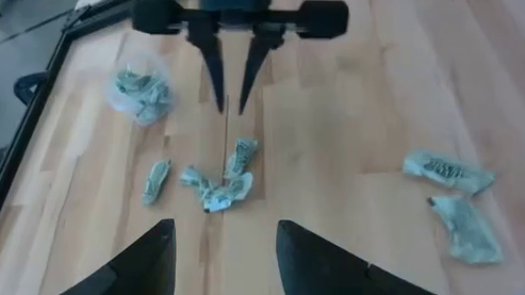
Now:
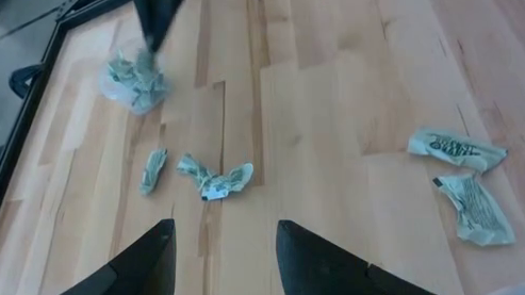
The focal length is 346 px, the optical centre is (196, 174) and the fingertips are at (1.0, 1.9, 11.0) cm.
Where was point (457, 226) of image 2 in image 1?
[449, 244]
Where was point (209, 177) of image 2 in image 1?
[210, 188]
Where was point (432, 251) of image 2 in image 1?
[425, 267]
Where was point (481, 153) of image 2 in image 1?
[471, 177]
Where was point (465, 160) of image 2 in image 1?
[457, 182]
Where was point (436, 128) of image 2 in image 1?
[429, 151]
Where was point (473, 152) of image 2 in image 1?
[464, 175]
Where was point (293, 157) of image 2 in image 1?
[293, 172]
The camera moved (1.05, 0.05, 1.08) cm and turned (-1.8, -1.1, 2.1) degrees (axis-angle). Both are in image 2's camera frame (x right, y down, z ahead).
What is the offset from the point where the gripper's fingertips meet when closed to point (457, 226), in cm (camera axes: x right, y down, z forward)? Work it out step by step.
Match in image 1: (449, 244)
Lens distortion: small
With the camera's turn undone = (449, 244) rotated by (1.8, 1.1, -2.1) degrees = (460, 224)
Disparity in x = 460 − 457 = 3 px, too small to triangulate
Estimated depth ≈ 24.1 cm
Right of the camera ≈ 18.5 cm
Down from the camera ≈ 3.6 cm
Offset = (right, down, depth) − fingertips = (18.5, 3.6, 24.1) − (1.0, 1.9, 11.0) = (17.5, 1.7, 13.1) cm
Would the fingertips close on that exact spot? no
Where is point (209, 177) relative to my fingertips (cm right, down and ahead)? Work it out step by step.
Match in image 1: (210, 188)
Lens distortion: small
With the camera's turn undone = (210, 188) rotated by (1.8, 1.1, -2.1) degrees = (217, 176)
Disparity in x = 217 − 209 = 8 px, too small to triangulate
Estimated depth ≈ 34.8 cm
Right of the camera = (x − centre x) × depth / focal length = (209 − 196) × 34.8 / 346 = 1.3 cm
Down from the camera = (y − centre y) × depth / focal length = (177 − 174) × 34.8 / 346 = 0.3 cm
Offset = (right, down, depth) − fingertips = (1.3, 0.3, 34.8) − (1.0, 1.9, 11.0) = (0.3, -1.6, 23.8) cm
Would the fingertips close on that exact spot? no
